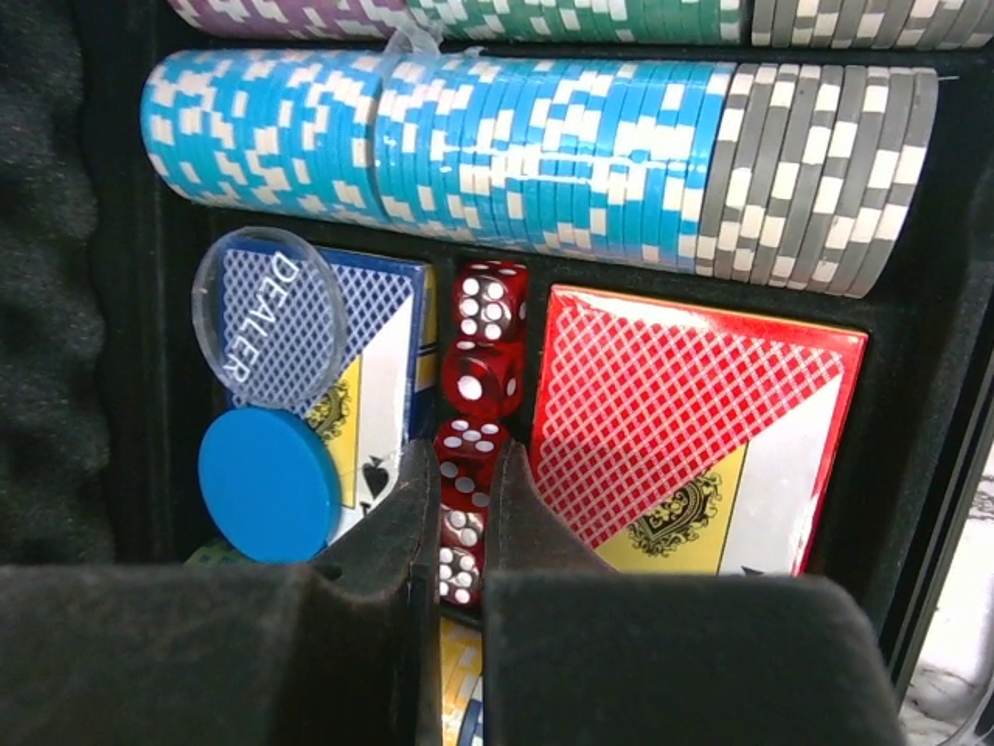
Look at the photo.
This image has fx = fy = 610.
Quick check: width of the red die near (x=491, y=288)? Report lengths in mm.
17

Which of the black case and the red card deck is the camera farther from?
red card deck

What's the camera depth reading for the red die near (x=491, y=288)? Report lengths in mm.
145

